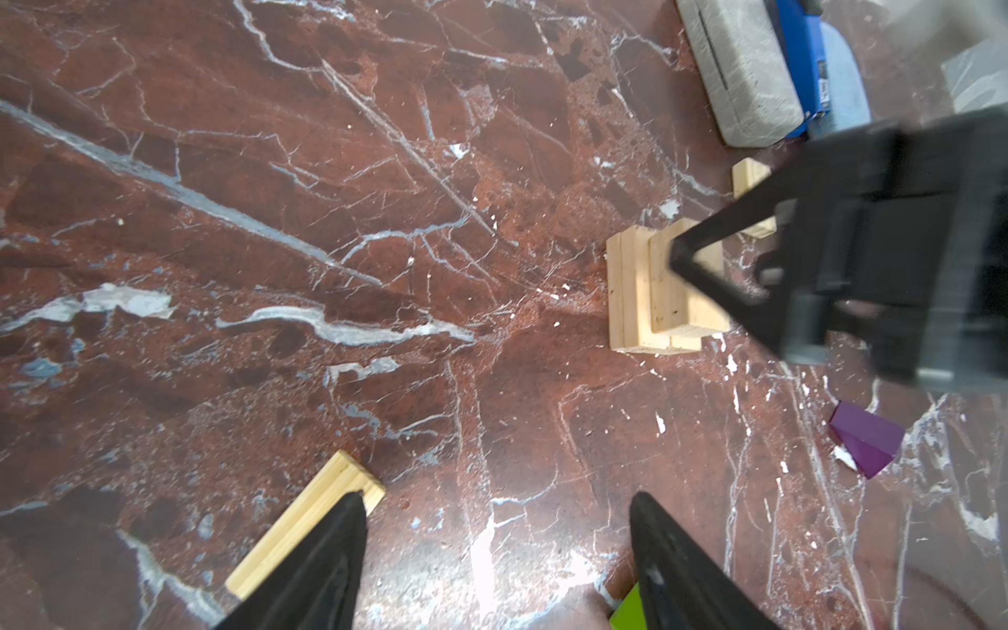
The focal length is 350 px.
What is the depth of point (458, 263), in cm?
21.7
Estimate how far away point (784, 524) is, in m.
0.260
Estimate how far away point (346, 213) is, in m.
0.201
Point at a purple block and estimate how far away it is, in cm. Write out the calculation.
Location: (869, 436)
Edge pixels: (853, 459), (874, 415)
Span in the image = sqrt((874 - 853)**2 + (459 - 415)**2) = 49 px
Physical span ~ 3.8 cm
Depth = focal length * physical span / span in the image = 350 * 3.8 / 49 = 27.1 cm
